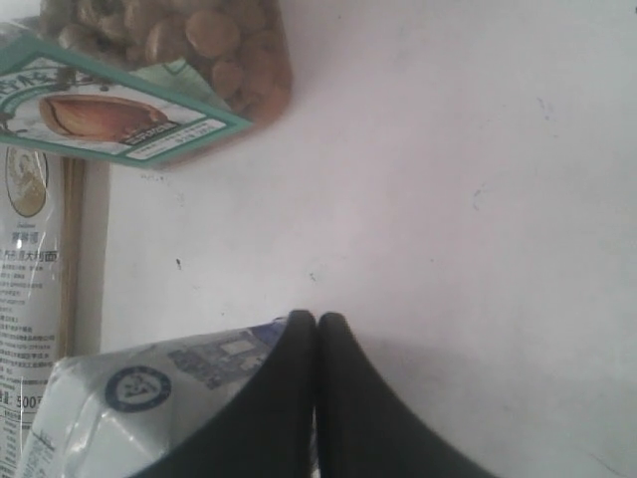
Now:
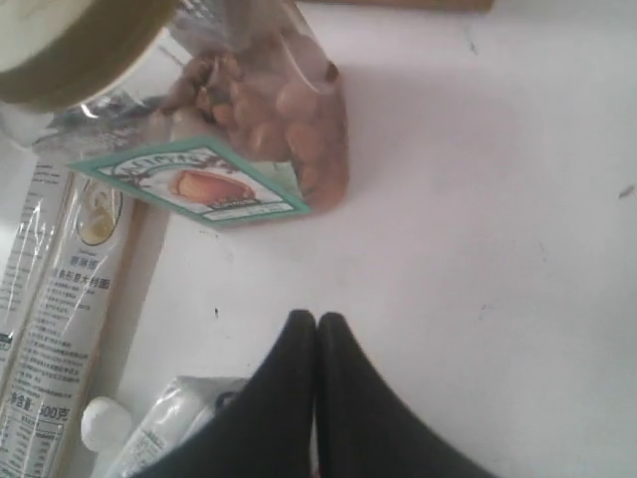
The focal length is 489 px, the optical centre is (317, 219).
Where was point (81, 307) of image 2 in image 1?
[33, 286]
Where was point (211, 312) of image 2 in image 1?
[173, 263]
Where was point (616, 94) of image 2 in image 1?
out of view
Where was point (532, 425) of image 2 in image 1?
[556, 327]
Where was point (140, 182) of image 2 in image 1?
[9, 127]
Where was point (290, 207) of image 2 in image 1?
[221, 124]
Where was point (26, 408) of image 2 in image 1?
[6, 402]
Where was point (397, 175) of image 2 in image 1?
[348, 54]
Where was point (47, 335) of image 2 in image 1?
[6, 322]
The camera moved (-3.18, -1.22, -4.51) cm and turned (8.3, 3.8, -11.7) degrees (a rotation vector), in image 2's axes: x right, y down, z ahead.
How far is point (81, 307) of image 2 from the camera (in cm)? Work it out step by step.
In image 1: (33, 286)
Lens distortion: small
Corrected for the turn = (33, 286) rotated by (-8.3, -3.8, 11.7) degrees = (-35, 297)
Parallax in x = -35 - 81 = -116 px
Pixels from centre = -35 - 317 = -352 px
Depth = (focal length * move right - pixels from centre * move ahead) / parallax = (489 * (-3.18) - (-352) * (-4.51)) / (-116) = (-1555.02 - 1587.52) / (-116) = -3142.54 / (-116) = 27.1 cm
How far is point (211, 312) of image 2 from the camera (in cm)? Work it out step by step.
In image 1: (173, 263)
Lens distortion: small
Corrected for the turn = (173, 263) rotated by (-8.3, -3.8, 11.7) degrees = (120, 302)
Parallax in x = 120 - 211 = -91 px
Pixels from centre = 120 - 317 = -197 px
Depth = (focal length * move right - pixels from centre * move ahead) / parallax = (489 * (-3.18) - (-197) * (-4.51)) / (-91) = (-1555.02 - 888.47) / (-91) = -2443.49 / (-91) = 26.9 cm
